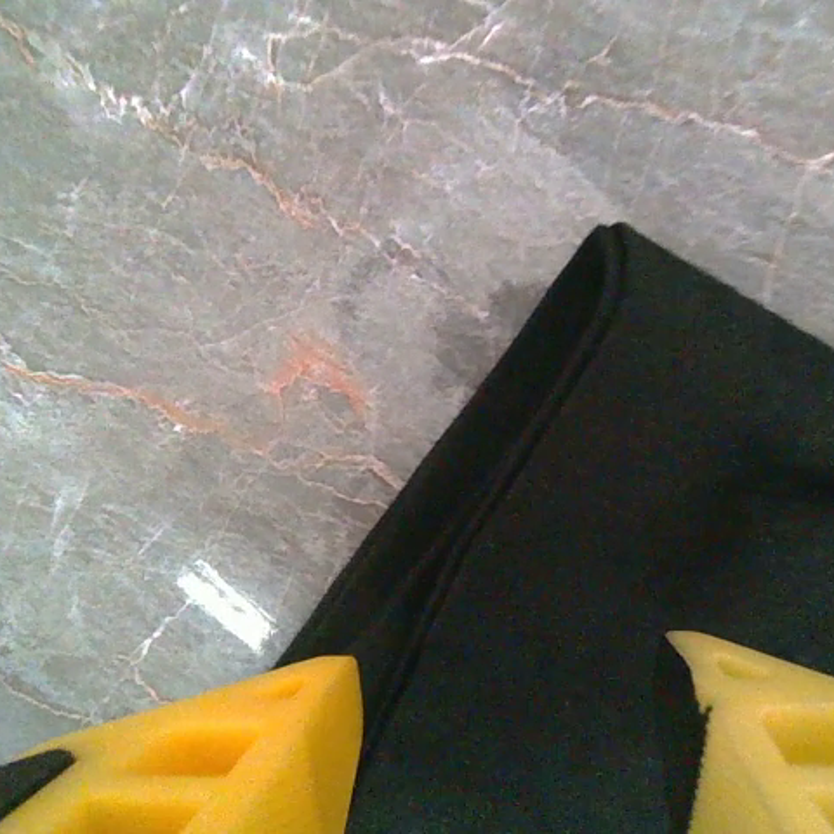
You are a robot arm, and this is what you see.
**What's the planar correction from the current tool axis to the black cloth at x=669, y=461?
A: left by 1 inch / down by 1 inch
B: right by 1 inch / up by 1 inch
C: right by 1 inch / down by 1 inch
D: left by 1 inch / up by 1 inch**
B

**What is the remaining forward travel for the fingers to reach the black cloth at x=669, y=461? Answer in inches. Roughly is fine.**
1 inch

